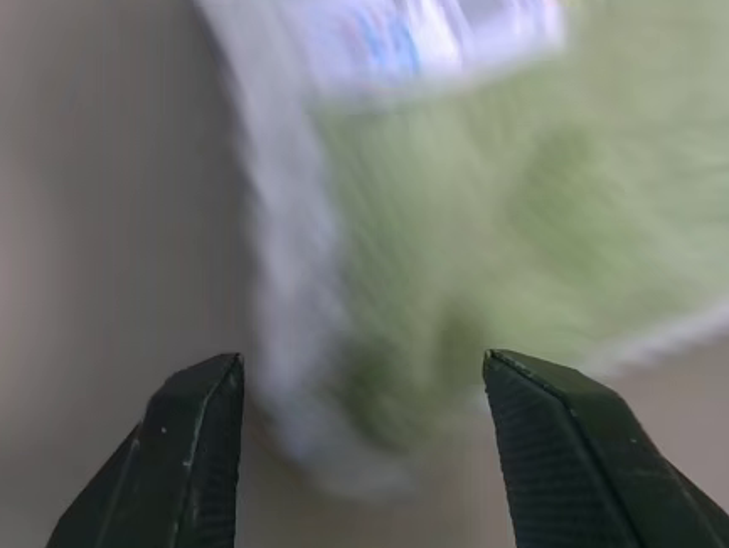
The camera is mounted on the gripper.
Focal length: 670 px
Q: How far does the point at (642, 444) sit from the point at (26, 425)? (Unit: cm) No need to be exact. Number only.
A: 8
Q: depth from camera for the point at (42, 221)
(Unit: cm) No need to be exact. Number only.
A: 9
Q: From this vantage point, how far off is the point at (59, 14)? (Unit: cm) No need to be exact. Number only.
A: 10
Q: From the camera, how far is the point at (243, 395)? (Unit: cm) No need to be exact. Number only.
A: 10
